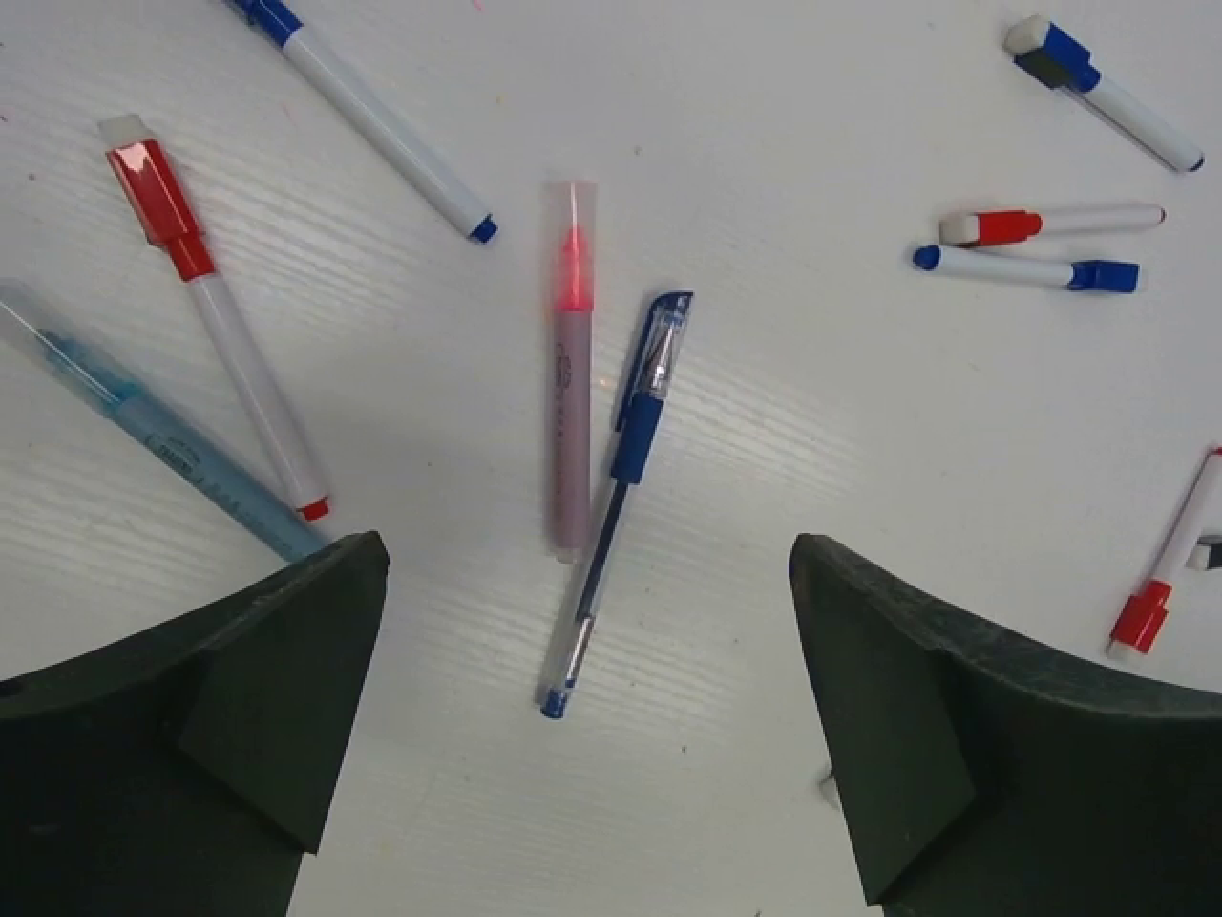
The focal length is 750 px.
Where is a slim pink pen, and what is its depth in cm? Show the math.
Position in the image: (575, 253)
Edges: (569, 562), (575, 182)
Span in pixels = √((575 - 569)² + (562 - 182)²) = 380 px
Physical span ≈ 12.1 cm
Distance from the camera = focal length · physical span / span in pixels = 750 · 12.1 / 380 = 23.9 cm
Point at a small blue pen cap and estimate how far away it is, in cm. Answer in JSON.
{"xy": [1045, 52], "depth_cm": 27.0}
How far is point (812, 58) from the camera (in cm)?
25.1
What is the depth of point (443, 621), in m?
0.24
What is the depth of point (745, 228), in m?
0.25
